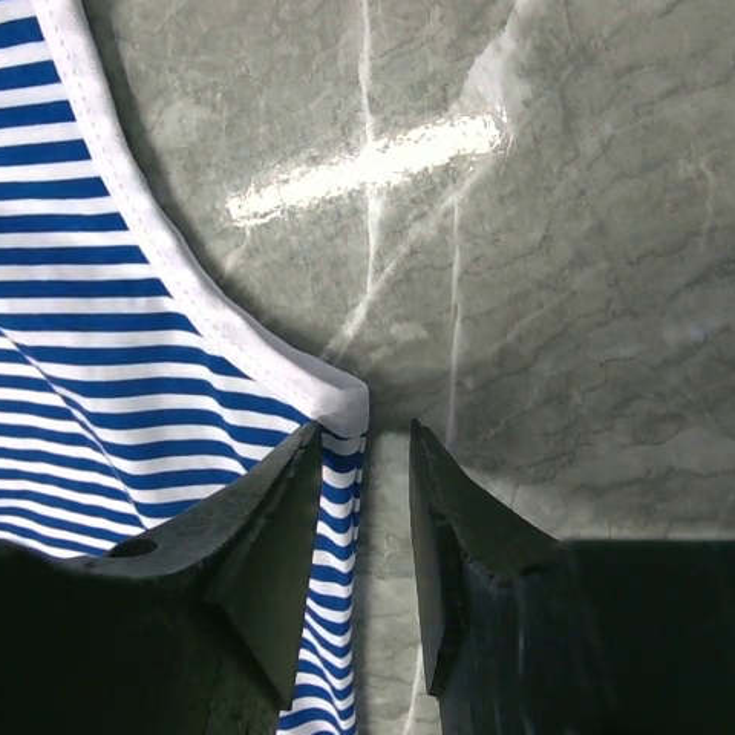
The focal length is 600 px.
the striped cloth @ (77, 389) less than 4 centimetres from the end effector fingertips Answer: no
